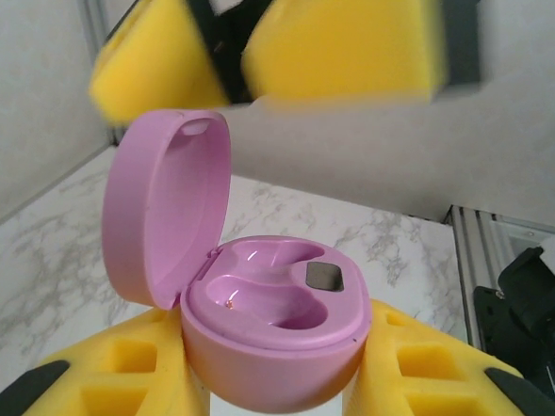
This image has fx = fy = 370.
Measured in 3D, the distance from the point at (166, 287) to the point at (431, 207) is 73.4 centimetres.
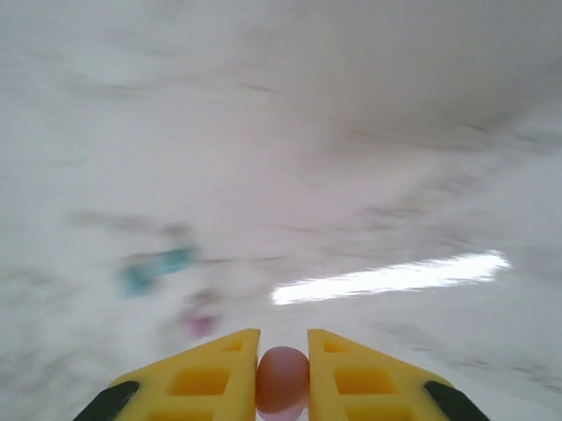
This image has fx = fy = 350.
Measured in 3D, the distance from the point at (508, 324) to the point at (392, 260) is 5.5 centimetres.
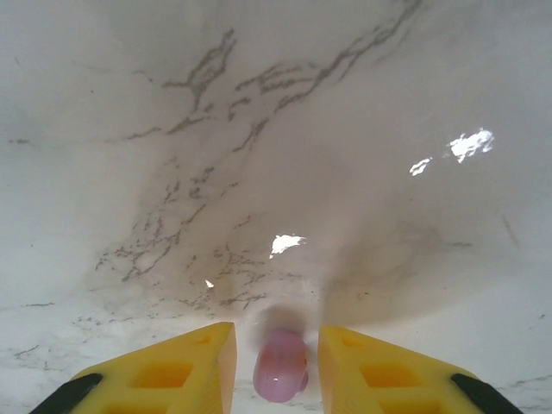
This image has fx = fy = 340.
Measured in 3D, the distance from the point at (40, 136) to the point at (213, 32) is 4.7 centimetres.
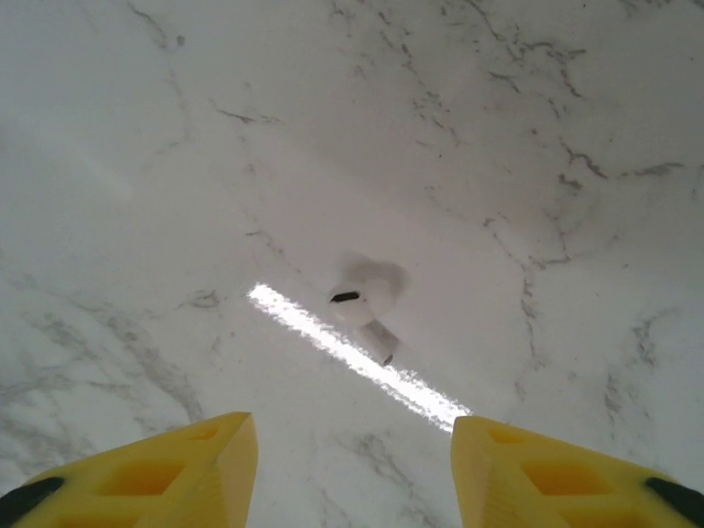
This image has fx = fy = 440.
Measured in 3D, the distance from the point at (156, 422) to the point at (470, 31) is 20.0 centimetres.
